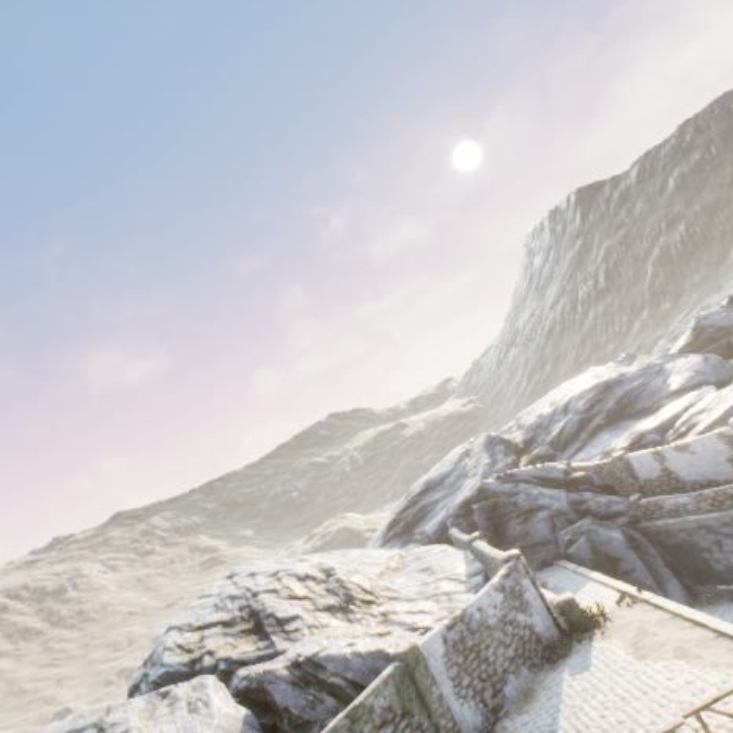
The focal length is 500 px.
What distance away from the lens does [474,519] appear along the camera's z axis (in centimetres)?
2985

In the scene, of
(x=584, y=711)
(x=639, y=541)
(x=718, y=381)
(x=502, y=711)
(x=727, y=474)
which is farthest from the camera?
(x=718, y=381)

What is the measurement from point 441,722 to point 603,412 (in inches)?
1075

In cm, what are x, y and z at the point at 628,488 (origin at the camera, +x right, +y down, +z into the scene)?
(1337, 634, 2736)

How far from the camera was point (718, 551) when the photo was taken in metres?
23.1

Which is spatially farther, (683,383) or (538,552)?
(683,383)

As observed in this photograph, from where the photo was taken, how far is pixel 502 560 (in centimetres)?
1898

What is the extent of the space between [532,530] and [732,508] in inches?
340

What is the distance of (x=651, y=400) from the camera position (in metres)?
35.7

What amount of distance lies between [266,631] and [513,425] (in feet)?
97.7

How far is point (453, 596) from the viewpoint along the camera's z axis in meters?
21.8

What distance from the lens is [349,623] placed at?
2110 centimetres

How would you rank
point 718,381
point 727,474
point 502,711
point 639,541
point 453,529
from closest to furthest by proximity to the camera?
point 502,711
point 727,474
point 639,541
point 453,529
point 718,381

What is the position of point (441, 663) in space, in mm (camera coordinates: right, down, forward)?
(2138, 8857, 15384)

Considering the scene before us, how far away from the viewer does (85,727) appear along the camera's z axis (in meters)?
15.2

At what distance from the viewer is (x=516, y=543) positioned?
2787cm

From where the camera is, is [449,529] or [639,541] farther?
[449,529]

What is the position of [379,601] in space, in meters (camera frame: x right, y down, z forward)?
(0.48, 10.66, 23.04)

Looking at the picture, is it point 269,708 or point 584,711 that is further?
point 269,708

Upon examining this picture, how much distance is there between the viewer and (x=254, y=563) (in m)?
30.1

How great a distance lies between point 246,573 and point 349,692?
13237 mm

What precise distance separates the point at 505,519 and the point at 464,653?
530 inches

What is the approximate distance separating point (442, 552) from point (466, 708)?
13.1 m
